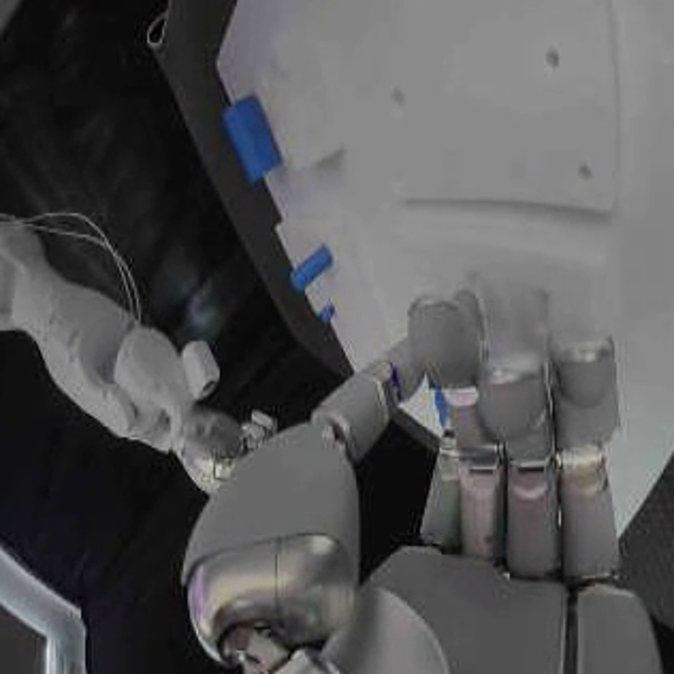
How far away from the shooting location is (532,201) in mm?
85

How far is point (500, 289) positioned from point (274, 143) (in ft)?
0.71

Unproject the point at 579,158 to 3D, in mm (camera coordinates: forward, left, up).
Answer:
(64, -71, 49)

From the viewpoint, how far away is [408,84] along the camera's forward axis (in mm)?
107

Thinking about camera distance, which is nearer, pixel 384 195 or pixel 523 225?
pixel 523 225

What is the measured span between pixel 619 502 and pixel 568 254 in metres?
0.15

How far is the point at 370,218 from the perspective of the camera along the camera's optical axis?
194mm

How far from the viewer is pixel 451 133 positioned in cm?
10.2

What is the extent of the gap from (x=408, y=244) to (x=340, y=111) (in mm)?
78

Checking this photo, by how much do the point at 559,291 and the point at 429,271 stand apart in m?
0.08

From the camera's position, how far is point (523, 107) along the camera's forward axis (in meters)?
0.07

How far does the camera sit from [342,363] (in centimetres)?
50.1

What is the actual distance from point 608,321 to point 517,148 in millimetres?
67

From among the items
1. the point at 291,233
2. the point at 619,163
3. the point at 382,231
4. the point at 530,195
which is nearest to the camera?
the point at 619,163

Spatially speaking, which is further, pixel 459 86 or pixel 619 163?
pixel 459 86

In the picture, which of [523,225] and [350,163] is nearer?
[523,225]

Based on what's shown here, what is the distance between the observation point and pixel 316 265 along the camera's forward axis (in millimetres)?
242

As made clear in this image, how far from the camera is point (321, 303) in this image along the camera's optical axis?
0.36 meters

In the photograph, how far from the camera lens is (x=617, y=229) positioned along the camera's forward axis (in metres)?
0.07

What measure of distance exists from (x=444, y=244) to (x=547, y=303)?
56 mm

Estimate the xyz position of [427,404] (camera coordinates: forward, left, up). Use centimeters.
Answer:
(28.3, -9.2, -5.5)

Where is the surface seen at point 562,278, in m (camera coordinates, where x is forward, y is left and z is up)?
(0.089, -0.085, 0.021)

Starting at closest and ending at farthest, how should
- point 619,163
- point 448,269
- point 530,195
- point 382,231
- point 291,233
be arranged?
point 619,163 < point 530,195 < point 448,269 < point 382,231 < point 291,233
